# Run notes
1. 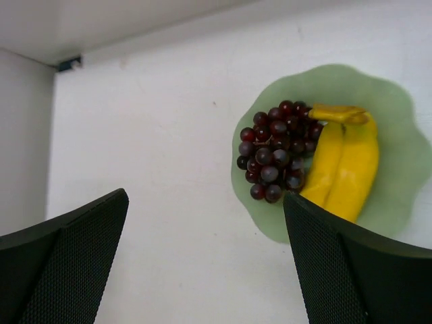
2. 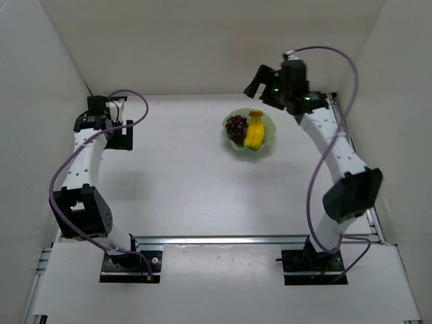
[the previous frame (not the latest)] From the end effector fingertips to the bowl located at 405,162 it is 276 mm.
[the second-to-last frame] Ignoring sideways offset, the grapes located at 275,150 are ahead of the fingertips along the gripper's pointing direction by 143 mm.
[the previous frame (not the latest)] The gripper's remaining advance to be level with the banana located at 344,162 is 121 mm.
